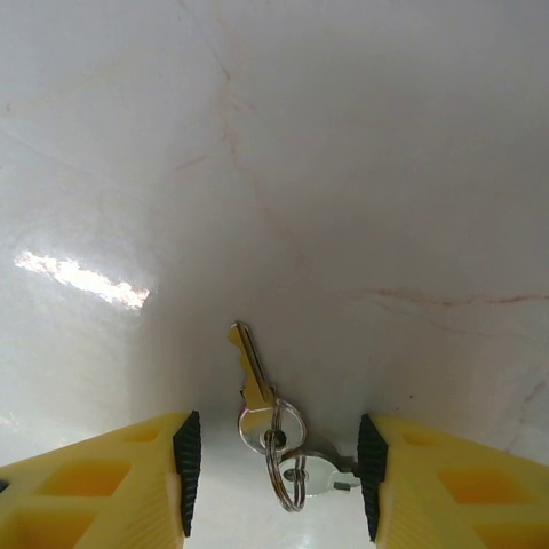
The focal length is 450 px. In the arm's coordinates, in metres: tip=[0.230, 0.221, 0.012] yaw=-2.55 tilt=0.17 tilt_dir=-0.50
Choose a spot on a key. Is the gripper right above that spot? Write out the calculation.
Key: pixel (326, 477)
Spot straight below the gripper: (281, 435)
Error right in the image ≈ 0.010 m
Error up in the image ≈ -0.013 m
Image right, in the arm's axes = (cos(yaw), sin(yaw)) = (cos(-2.55), sin(-2.55)) = (-0.830, -0.558)
Image up, in the arm's axes = (-sin(yaw), cos(yaw)) = (0.558, -0.830)
Move = error right × image right + error up × image up = 0.010 × (-0.830, -0.558) + (-0.013) × (0.558, -0.830) = (-0.016, 0.005) m
New position = tip + move = (0.230, 0.221) + (-0.016, 0.005) = (0.214, 0.226) m
Distance to move = √((-0.016)² + 0.005²) = 0.017 m
Lined up (within 0.02 m)? 0.017 < 0.02, so yes
